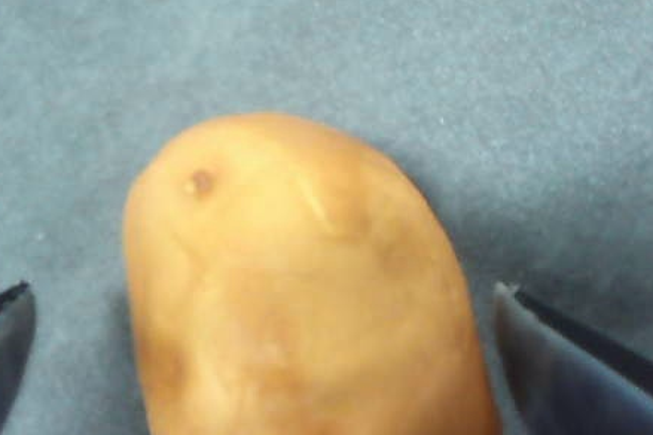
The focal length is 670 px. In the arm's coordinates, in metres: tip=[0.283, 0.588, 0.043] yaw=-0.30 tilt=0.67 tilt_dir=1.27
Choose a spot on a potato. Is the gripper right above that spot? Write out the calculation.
Potato: at (302, 324)
Where the gripper would land: (276, 300)
Gap right in the image ≈ 0.004 m
Gap up in the image ≈ -0.006 m
Image right, in the arm's axes = (cos(yaw), sin(yaw)) = (cos(-0.30), sin(-0.30)) = (0.955, -0.296)
Image up, in the arm's axes = (-sin(yaw), cos(yaw)) = (0.296, 0.955)
Move = gap right × image right + gap up × image up = 0.004 × (0.955, -0.296) + (-0.006) × (0.296, 0.955) = (0.002, -0.007) m
Target = tip + move = (0.283, 0.588) + (0.002, -0.007) = (0.285, 0.581) m
Distance to move = √(0.002² + (-0.007)²) = 0.007 m
Lined up (within 0.02 m)? 0.007 < 0.02, so yes
